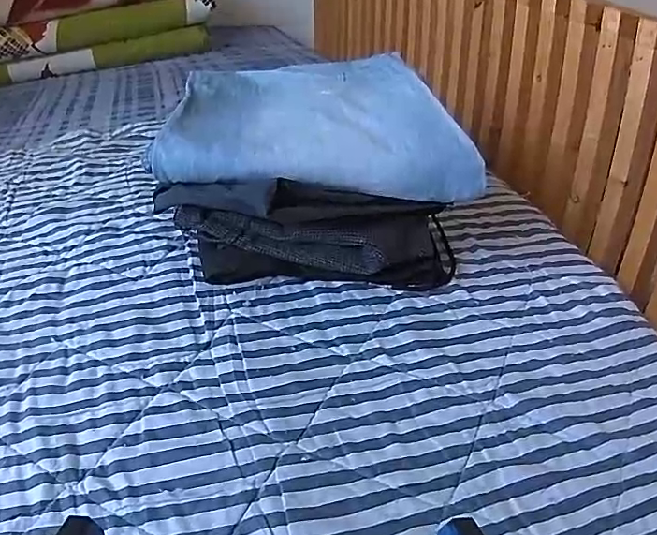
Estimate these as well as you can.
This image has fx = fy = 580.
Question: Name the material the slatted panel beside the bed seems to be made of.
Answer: Wood

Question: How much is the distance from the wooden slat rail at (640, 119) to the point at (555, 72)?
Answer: 15.9 cm

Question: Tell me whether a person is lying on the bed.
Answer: No, nobody is lying on the bed.

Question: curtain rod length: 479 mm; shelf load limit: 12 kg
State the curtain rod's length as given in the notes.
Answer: The curtain rod's length is given as 479 mm.

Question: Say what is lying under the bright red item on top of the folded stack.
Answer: The top item is light blue; dark folded fabric is under it.

